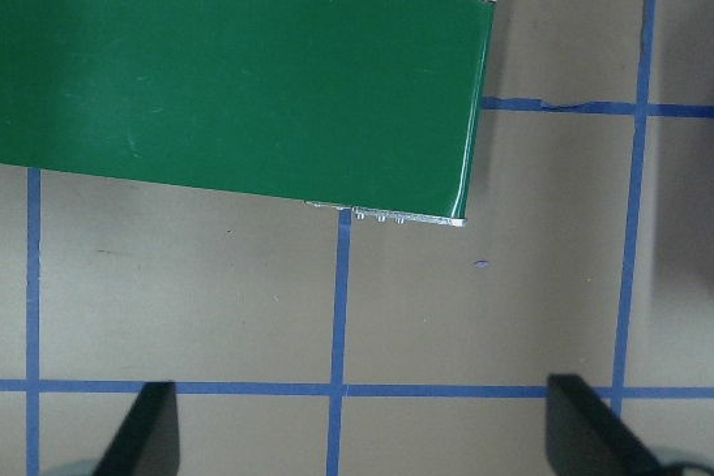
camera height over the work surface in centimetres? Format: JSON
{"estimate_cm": 48.3}

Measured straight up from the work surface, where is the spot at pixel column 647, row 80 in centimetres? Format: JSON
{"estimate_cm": 0.0}

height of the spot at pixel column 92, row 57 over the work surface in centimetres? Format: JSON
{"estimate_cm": 6.9}

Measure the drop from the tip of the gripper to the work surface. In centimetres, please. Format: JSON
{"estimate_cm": 33.0}

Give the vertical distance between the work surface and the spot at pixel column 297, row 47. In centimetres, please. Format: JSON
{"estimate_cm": 7.0}

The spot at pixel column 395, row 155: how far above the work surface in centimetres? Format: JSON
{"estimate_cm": 7.1}

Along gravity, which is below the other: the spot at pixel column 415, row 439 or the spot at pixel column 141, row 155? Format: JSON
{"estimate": "spot at pixel column 415, row 439"}

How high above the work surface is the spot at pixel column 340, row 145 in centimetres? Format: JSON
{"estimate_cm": 7.0}

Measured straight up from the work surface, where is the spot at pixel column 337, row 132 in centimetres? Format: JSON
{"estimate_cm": 7.0}

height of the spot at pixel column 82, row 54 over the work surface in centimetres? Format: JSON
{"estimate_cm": 6.9}

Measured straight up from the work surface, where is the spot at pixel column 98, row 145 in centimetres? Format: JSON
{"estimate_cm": 7.0}

